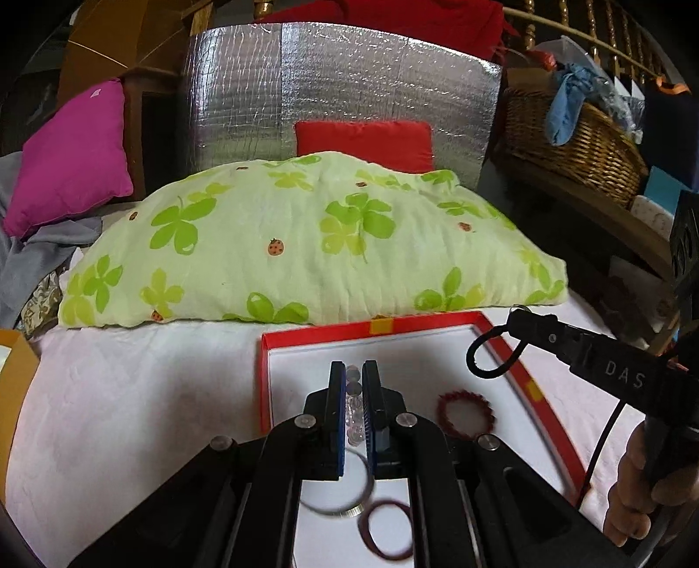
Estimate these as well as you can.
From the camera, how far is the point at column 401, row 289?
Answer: 31.7cm
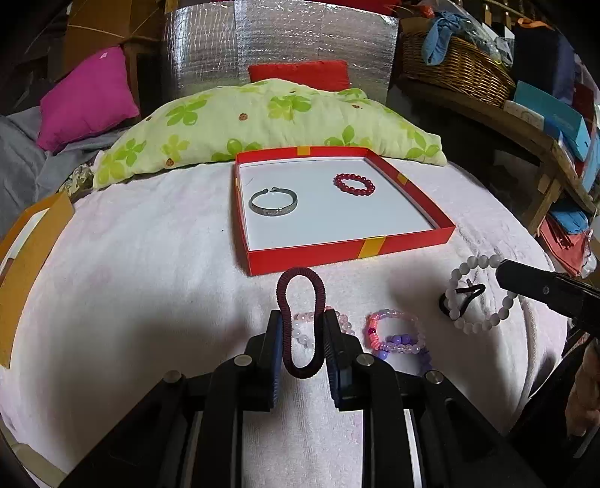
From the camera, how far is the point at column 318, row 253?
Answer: 21.7cm
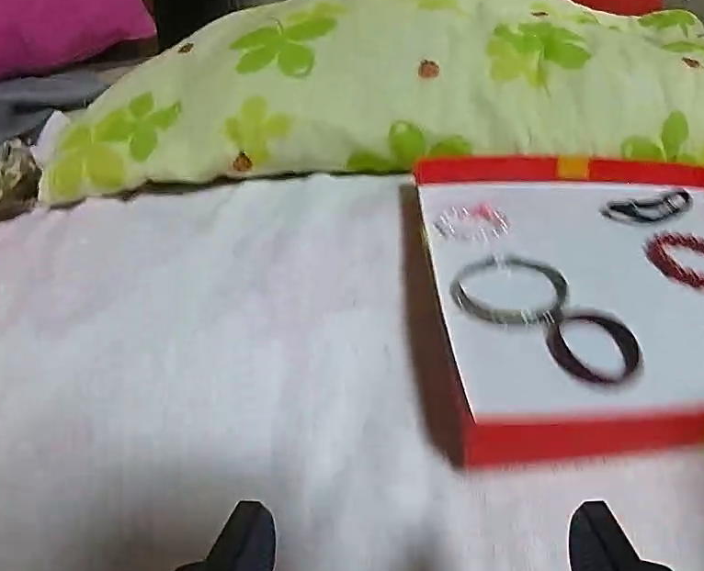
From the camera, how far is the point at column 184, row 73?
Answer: 50.7cm
